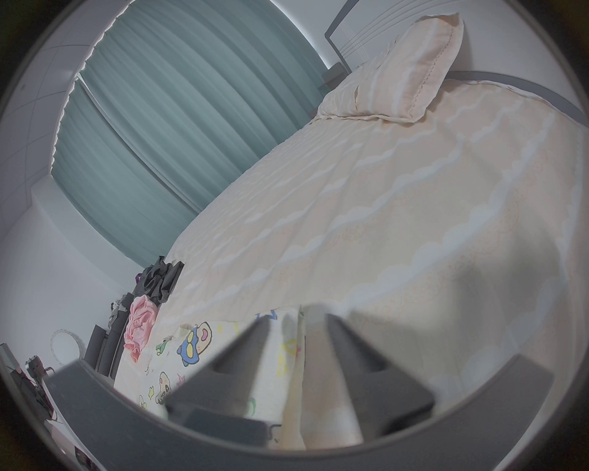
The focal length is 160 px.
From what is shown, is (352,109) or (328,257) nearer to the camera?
(328,257)

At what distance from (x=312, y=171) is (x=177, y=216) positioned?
1778 mm

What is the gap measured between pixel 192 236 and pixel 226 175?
31.82 inches

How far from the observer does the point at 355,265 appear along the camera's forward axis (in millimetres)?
122

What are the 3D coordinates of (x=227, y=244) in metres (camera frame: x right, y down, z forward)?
(-0.143, 0.018, 0.325)

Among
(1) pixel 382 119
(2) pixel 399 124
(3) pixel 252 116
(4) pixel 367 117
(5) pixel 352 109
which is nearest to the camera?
(2) pixel 399 124

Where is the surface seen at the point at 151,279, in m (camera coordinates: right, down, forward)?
(-0.537, 0.164, 0.458)

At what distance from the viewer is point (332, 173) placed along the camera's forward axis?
0.241 meters

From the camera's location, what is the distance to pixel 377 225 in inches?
5.18

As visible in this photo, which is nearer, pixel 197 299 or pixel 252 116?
pixel 197 299

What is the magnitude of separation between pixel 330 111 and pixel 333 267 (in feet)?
2.136

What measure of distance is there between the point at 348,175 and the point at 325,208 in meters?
0.065

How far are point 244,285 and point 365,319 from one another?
152 mm

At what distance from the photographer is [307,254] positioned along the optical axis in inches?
6.41

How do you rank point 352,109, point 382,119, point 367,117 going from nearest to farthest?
point 382,119
point 367,117
point 352,109

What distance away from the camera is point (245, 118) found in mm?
1078

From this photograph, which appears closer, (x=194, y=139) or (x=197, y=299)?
(x=197, y=299)

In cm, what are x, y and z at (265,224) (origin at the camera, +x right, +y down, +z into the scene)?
(-5.0, -1.9, 27.0)

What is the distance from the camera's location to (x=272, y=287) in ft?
0.537

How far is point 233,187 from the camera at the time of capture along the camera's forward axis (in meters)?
0.884

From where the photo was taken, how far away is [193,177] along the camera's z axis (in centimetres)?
128.5

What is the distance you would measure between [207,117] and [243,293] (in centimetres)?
147.1

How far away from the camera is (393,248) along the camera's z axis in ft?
0.361
